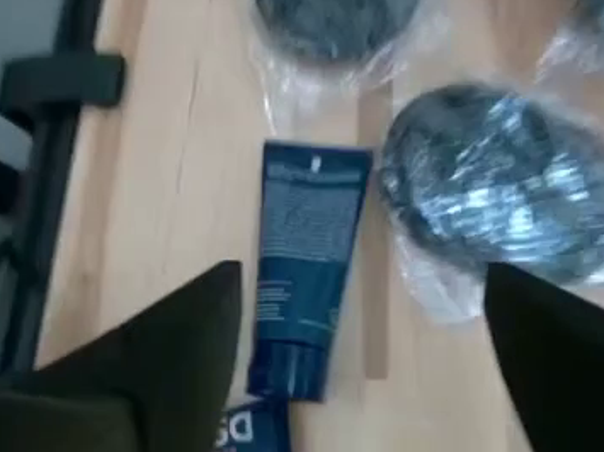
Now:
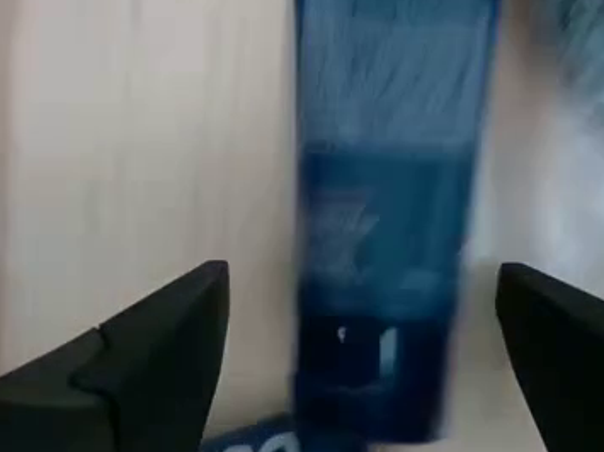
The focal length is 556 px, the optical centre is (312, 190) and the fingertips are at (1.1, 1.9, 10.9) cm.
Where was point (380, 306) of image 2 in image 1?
[291, 335]
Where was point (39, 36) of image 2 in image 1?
[126, 190]
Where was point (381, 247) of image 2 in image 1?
[294, 307]
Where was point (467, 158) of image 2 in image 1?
[344, 262]
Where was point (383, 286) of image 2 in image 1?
[294, 326]
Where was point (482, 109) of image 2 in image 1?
[353, 237]
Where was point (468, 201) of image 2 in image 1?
[343, 286]
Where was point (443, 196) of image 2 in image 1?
[328, 282]
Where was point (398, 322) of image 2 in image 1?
[300, 343]
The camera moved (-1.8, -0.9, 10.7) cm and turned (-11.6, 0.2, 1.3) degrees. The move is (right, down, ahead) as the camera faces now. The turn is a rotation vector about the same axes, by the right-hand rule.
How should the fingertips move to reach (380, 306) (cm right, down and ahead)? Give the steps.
In image 1: (291, 335)
Lens distortion: small
Corrected for the turn = (291, 335) rotated by (11.6, -0.2, -1.3) degrees = (292, 220)
Shift in x = 292 - 380 = -88 px
Pixels from centre = 292 - 312 = -20 px
Depth = (focal length · move right - pixels from centre · move ahead) / shift = (556 · (-1.8) - (-20) · 10.7) / (-88) = (-1000.8 - (-214)) / (-88) = -786.8 / (-88) = 8.9 cm
Right of the camera = (x - centre x) · depth / focal length = (380 - 312) · 8.9 / 556 = 1.1 cm
Down from the camera = (y - centre y) · depth / focal length = (306 - 190) · 8.9 / 556 = 1.9 cm
From the fingertips = (right, down, depth) - fingertips = (1.1, 1.9, 8.9) - (1.1, 1.9, 10.9) = (0.0, 0.0, -2.0) cm
Would the fingertips close on that exact spot? yes
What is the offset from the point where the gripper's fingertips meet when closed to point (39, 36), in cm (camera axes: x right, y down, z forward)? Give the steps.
In image 1: (126, 190)
Lens distortion: small
Corrected for the turn = (126, 190) rotated by (11.6, -0.2, -1.3) degrees = (119, 80)
Shift in x = 119 - 39 = 80 px
Pixels from centre = 119 - 312 = -193 px
Depth = (focal length · move right - pixels from centre · move ahead) / shift = (556 · (-1.8) - (-193) · 10.7) / 80 = (-1000.8 - (-2065.1)) / 80 = 1064.3 / 80 = 13.3 cm
Right of the camera = (x - centre x) · depth / focal length = (39 - 312) · 13.3 / 556 = -6.5 cm
Down from the camera = (y - centre y) · depth / focal length = (36 - 190) · 13.3 / 556 = -3.7 cm
From the fingertips = (right, down, depth) - fingertips = (-6.5, -3.7, 13.3) - (1.1, 1.9, 10.9) = (-7.6, -5.6, 2.4) cm
Would the fingertips close on that exact spot? no
